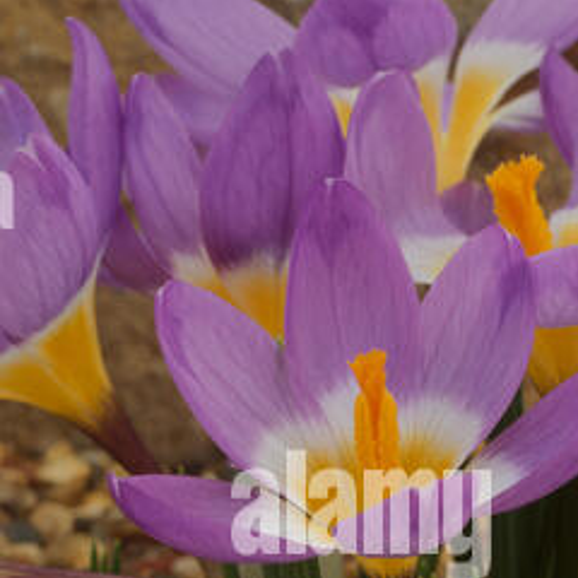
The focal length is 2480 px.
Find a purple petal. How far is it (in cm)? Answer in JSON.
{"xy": [348, 297], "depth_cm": 27.6}
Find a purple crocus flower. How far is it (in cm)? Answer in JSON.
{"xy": [367, 393], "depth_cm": 26.7}
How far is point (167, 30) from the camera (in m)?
0.310
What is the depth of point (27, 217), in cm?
27.6
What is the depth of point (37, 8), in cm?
43.8
